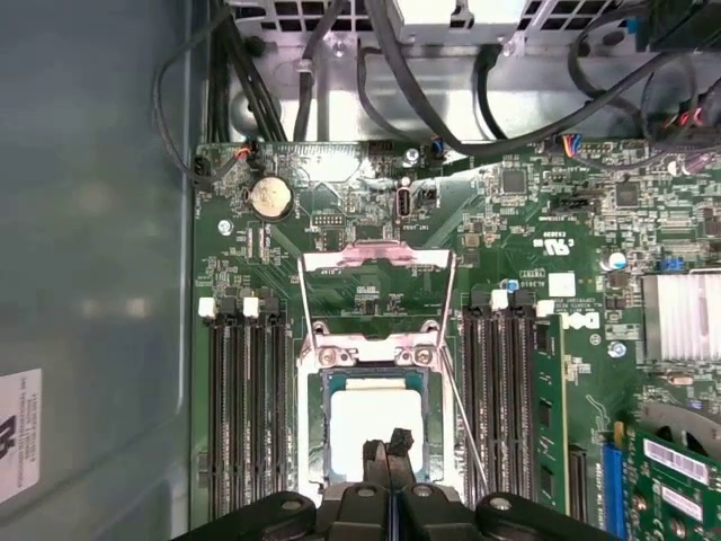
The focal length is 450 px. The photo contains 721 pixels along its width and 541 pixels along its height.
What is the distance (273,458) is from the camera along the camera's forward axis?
0.216 metres

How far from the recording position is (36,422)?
116 mm

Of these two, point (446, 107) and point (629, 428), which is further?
point (446, 107)

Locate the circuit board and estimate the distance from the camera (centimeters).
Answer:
(337,227), 22.6 centimeters

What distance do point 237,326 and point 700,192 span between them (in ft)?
0.800

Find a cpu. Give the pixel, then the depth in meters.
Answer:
(357,410), 0.211 meters

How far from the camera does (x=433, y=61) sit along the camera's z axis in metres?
0.247

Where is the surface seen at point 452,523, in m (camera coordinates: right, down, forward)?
(0.019, 0.051, 0.091)

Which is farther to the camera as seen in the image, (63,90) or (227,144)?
(227,144)

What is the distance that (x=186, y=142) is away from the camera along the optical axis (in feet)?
0.728

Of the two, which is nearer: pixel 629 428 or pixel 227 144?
pixel 629 428

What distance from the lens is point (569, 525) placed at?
89 mm

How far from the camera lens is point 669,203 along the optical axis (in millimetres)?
227

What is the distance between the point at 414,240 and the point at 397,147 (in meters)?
0.049

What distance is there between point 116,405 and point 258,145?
13.0cm

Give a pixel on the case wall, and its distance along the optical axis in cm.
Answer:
(90, 227), 14.2 cm

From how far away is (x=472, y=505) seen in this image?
0.699 feet

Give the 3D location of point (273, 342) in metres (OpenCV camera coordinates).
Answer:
(-0.042, 0.032, 0.217)

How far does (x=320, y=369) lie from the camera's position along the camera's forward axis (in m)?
0.218

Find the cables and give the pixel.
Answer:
(496, 125)

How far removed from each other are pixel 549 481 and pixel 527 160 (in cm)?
15.5
